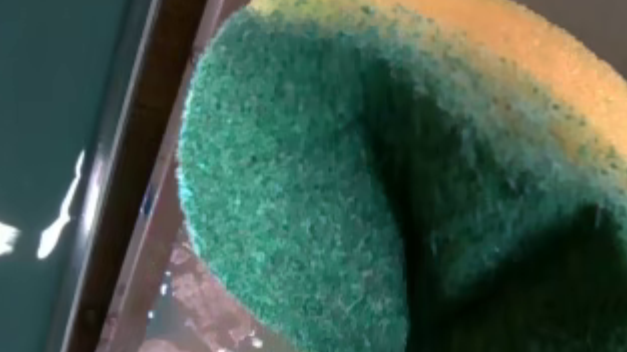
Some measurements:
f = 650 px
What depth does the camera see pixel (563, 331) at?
About 6.5 cm.
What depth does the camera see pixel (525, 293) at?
About 6.6 cm.
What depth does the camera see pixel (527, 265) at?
About 6.6 cm.
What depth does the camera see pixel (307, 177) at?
About 6.9 cm.
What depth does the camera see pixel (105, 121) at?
About 18.1 cm.
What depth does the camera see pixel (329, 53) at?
About 6.5 cm.
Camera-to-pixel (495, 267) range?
About 6.6 cm.
